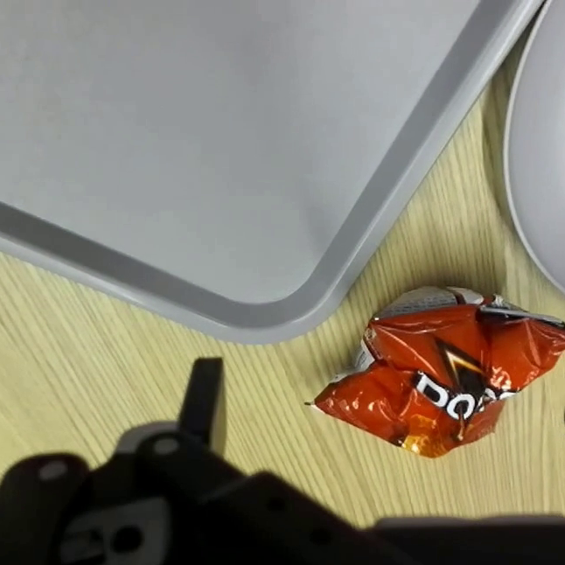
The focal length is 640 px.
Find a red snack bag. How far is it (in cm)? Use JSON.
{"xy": [456, 348], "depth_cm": 31.7}
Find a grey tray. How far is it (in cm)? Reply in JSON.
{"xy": [176, 145], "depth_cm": 33.1}
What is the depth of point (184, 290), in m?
0.372
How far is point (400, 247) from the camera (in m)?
0.366
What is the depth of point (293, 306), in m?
0.377
